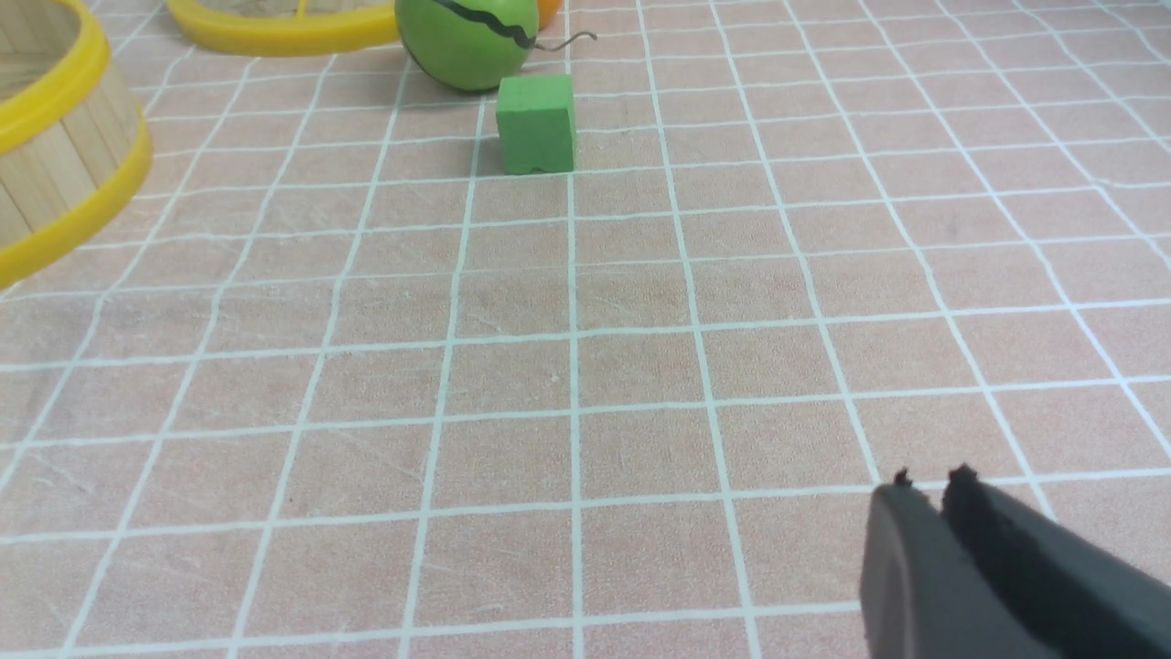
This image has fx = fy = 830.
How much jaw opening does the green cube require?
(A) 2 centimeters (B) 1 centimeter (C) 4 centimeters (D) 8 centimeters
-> C
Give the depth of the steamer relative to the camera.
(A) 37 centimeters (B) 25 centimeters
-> A
